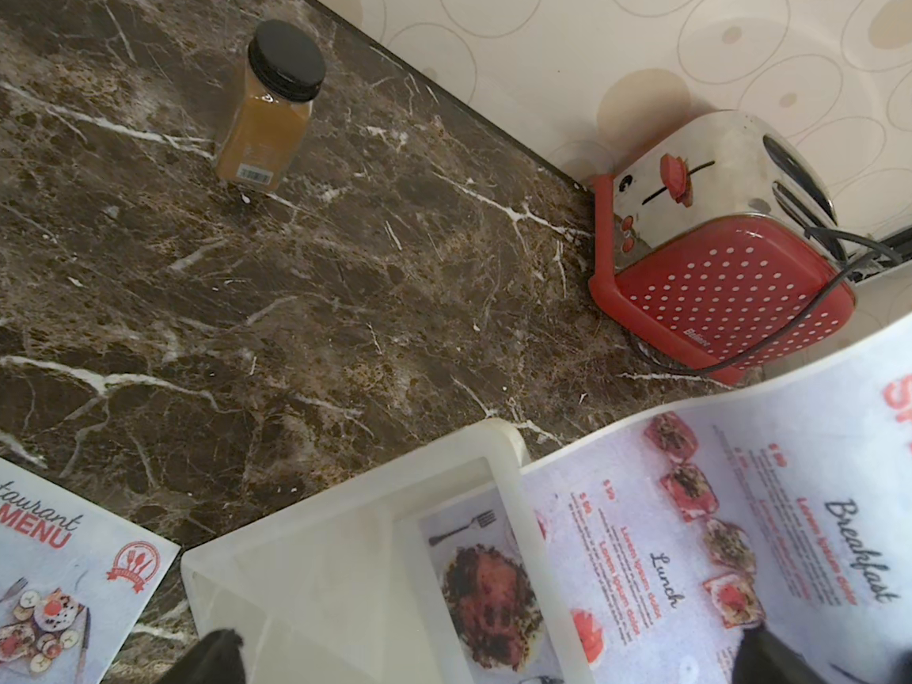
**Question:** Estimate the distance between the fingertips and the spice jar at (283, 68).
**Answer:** 0.32 m.

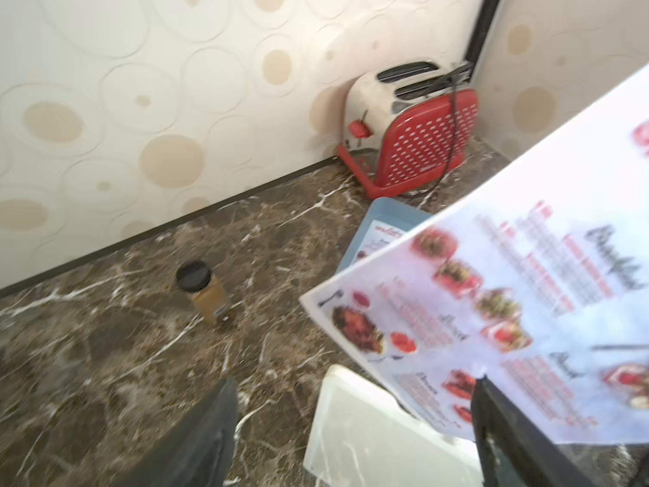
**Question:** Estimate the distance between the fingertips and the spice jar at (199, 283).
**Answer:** 0.36 m.

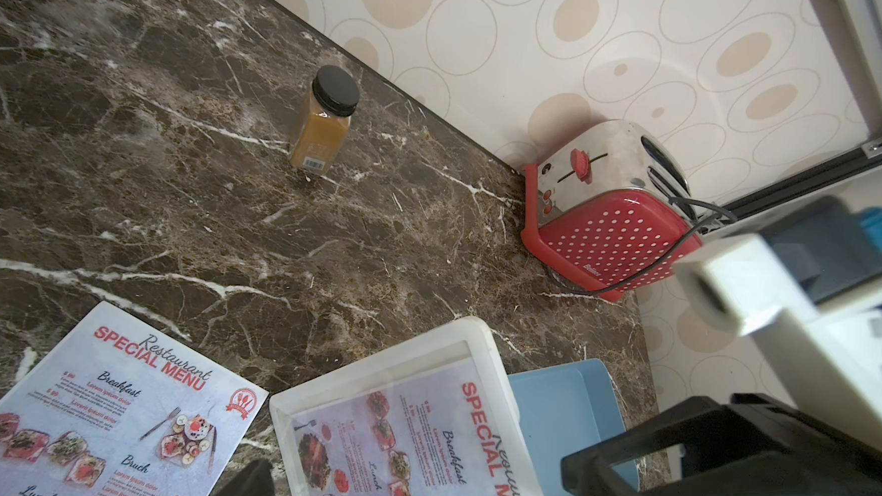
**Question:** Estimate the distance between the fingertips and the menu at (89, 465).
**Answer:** 0.27 m.

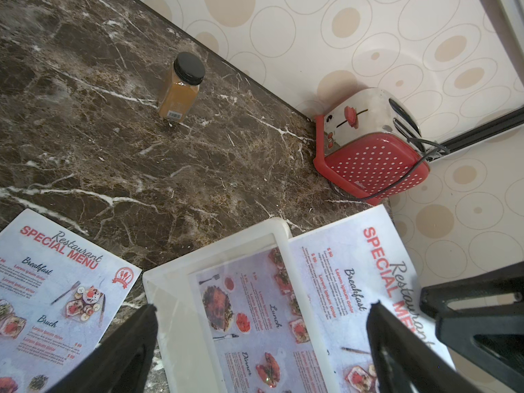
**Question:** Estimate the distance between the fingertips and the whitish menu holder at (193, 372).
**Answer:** 0.21 m.

